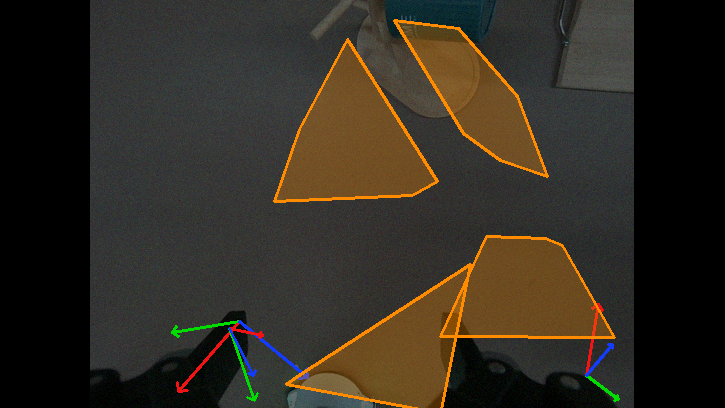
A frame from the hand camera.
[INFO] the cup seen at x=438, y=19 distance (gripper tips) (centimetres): 30.5
